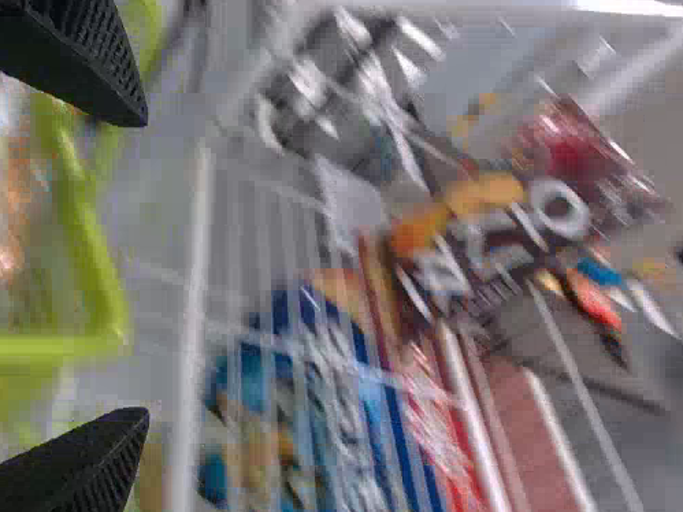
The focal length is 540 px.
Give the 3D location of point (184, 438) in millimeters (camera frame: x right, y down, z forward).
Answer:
(-78, 91, 270)

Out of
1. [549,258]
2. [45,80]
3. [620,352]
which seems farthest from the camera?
[620,352]

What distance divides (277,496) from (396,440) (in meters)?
0.10

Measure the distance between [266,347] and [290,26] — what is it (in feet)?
0.87

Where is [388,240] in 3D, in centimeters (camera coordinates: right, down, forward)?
(4.1, -1.4, 47.2)

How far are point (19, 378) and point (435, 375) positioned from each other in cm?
31.3

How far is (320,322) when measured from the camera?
0.46m

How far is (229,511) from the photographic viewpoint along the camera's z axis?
42.2 cm

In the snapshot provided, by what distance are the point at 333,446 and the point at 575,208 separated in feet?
0.83

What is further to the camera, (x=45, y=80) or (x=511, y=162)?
(x=511, y=162)

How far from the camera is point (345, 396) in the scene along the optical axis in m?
0.42

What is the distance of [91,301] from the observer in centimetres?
38.6

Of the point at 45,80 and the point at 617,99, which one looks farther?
the point at 617,99

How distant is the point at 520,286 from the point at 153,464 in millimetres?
360

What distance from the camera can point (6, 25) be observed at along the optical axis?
0.344 ft

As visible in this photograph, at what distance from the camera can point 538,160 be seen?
42.5 cm

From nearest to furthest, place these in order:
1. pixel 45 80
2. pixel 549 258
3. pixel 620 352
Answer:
pixel 45 80 → pixel 549 258 → pixel 620 352

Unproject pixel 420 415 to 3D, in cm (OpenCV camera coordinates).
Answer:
(6.4, 12.8, 42.8)

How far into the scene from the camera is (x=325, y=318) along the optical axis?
0.47 metres

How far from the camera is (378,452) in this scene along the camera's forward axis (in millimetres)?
405

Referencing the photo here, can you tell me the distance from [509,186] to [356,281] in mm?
163

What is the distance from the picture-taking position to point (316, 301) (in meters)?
0.48
